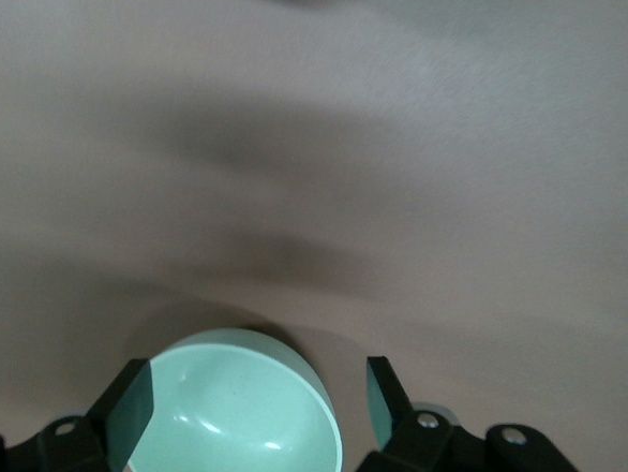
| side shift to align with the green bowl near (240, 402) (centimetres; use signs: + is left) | 2.1 |
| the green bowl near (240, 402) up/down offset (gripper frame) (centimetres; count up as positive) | -8.5 |
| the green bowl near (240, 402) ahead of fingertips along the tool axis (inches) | 4.6 |
